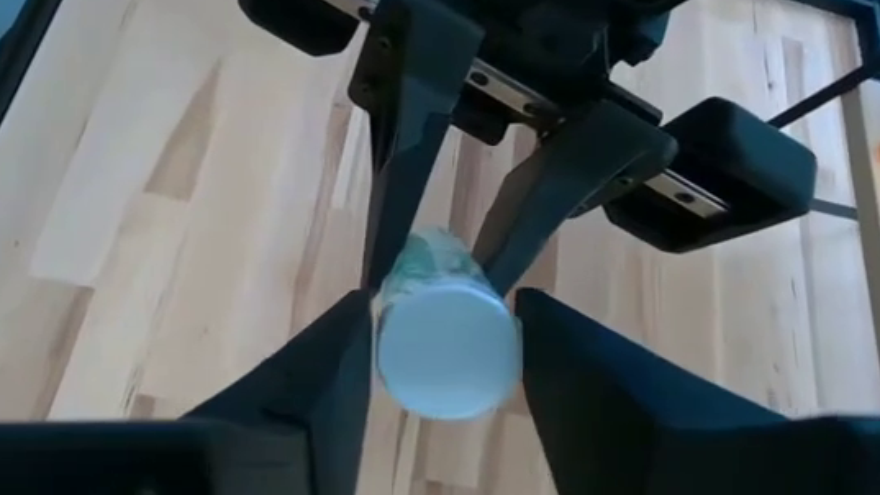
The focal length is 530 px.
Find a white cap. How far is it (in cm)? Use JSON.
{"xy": [441, 353], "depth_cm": 9.6}
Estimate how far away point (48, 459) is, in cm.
3.5
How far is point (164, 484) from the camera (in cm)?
3.6
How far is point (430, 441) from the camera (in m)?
0.344
